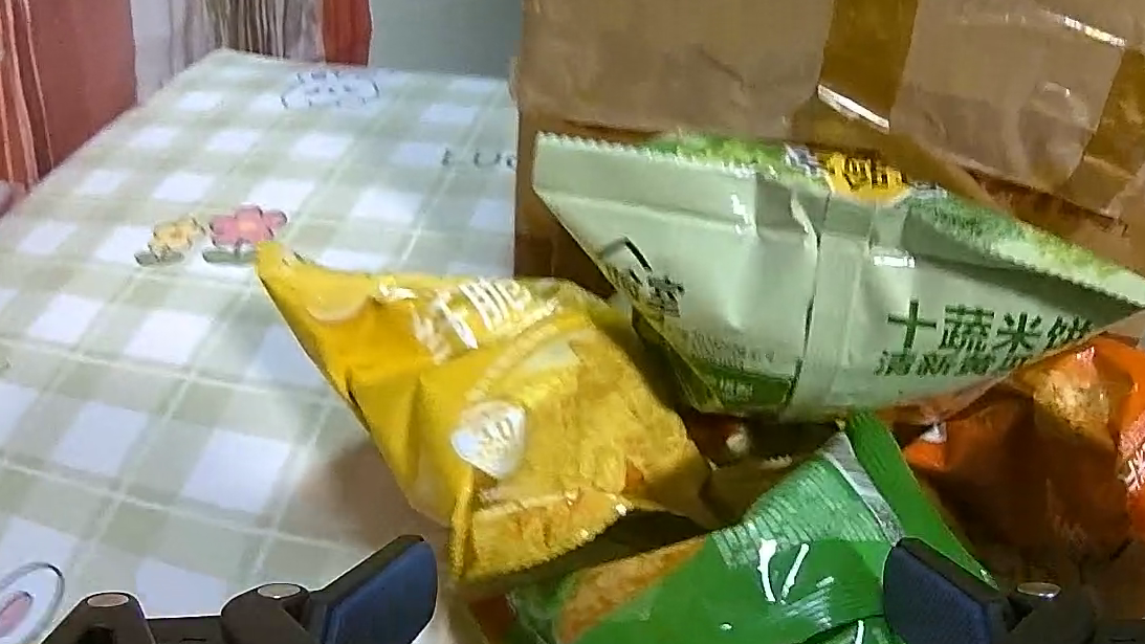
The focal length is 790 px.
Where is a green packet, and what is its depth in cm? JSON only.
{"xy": [804, 285], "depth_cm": 17.7}
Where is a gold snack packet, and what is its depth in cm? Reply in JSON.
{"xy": [506, 403], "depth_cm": 17.9}
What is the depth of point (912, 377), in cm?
18.5
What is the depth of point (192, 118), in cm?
44.0
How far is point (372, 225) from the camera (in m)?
0.366
